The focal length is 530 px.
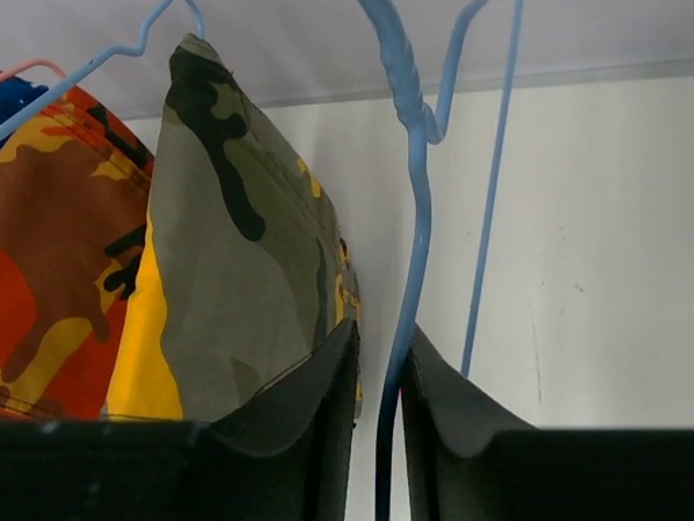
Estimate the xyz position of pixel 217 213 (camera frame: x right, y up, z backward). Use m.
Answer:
(-0.074, 0.027, -0.313)

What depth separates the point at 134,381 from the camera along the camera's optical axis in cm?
26.1

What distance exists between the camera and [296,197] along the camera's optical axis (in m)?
0.39

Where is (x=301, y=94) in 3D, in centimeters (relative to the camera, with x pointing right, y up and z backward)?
(-5.5, 20.4, -65.7)

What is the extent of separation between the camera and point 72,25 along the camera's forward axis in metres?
0.59

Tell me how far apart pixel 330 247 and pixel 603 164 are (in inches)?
11.72

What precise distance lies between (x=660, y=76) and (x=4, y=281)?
0.60m

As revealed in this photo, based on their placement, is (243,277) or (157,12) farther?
(157,12)

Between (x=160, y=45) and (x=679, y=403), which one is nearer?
(x=679, y=403)

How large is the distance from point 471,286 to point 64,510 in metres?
0.51

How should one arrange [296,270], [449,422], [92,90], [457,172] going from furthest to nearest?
[92,90]
[457,172]
[296,270]
[449,422]

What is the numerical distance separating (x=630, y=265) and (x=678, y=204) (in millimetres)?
76

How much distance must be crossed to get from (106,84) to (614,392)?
26.86 inches

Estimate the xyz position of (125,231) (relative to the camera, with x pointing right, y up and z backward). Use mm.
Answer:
(-164, 22, -403)

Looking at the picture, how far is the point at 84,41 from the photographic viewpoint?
2.011 feet

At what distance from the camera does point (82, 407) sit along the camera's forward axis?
388 millimetres

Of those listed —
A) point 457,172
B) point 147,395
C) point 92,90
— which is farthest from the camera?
point 92,90

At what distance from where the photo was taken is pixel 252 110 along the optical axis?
14.39 inches

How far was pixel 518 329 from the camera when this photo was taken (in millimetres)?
493

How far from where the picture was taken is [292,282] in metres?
0.35

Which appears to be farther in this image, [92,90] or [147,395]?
[92,90]

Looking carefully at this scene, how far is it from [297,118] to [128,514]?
25.60 inches

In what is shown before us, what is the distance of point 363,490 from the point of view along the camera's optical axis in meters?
0.49
